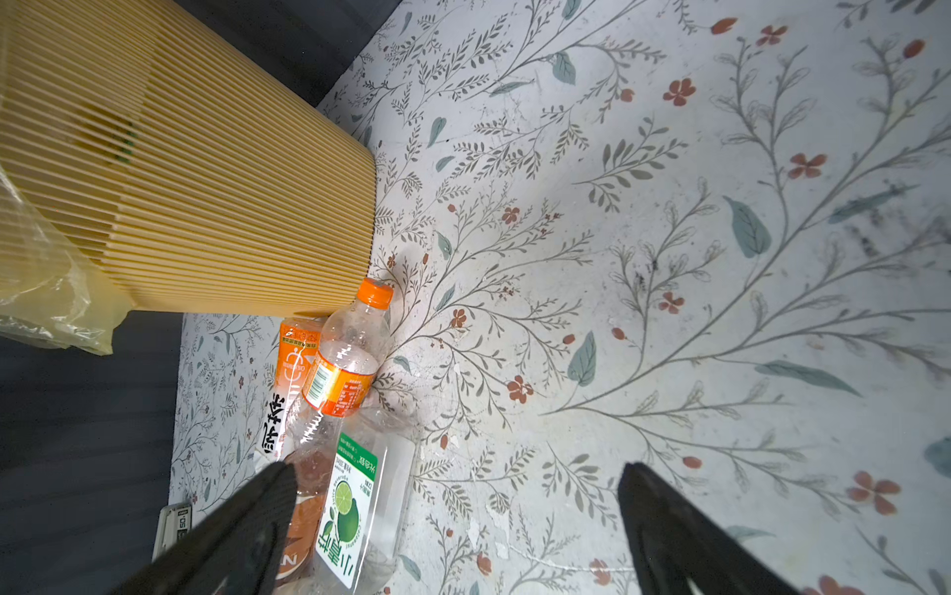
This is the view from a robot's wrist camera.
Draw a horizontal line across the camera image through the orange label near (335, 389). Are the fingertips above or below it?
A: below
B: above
A

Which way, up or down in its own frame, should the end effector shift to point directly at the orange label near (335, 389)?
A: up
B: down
B

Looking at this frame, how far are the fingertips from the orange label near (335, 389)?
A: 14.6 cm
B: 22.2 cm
B

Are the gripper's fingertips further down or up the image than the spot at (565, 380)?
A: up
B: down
B

